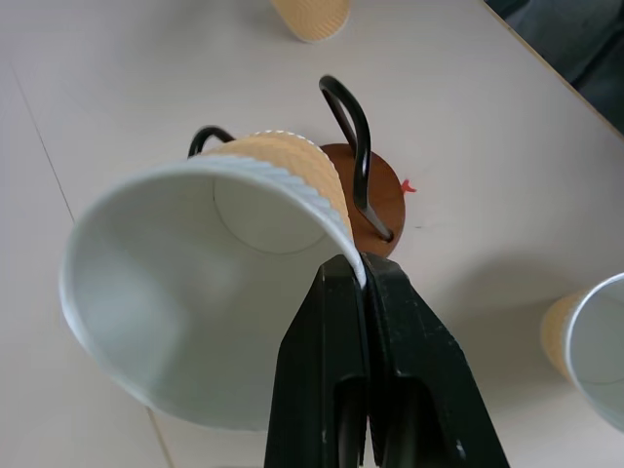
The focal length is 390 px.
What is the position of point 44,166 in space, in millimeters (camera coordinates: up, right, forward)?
(72, -270, 383)

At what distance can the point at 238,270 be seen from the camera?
0.494ft

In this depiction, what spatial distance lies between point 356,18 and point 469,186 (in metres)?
0.169

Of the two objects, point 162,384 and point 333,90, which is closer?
point 162,384

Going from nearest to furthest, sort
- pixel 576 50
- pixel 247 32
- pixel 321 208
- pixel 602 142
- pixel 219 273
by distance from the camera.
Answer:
1. pixel 321 208
2. pixel 219 273
3. pixel 602 142
4. pixel 247 32
5. pixel 576 50

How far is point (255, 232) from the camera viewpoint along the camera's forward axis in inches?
6.19

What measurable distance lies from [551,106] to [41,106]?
1.545 ft

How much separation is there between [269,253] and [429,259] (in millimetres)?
146

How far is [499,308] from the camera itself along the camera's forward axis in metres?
0.252

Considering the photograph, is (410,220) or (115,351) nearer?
(115,351)

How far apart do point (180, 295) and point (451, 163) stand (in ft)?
0.718

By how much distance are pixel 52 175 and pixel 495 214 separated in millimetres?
402

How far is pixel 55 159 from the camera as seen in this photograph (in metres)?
0.380

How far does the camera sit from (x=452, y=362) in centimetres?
6.0

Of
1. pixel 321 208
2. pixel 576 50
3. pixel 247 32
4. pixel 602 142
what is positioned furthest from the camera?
pixel 576 50

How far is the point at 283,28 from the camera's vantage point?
32.9cm

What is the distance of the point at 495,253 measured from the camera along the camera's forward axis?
0.257 meters

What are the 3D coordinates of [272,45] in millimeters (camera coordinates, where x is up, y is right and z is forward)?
(166, -34, 329)

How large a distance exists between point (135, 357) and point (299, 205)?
0.191 feet

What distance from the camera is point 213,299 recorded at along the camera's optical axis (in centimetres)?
13.3

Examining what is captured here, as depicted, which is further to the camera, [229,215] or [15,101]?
[15,101]

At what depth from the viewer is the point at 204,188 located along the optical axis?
0.134 meters

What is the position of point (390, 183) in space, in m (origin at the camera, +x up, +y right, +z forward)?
(0.038, 0.056, 0.275)
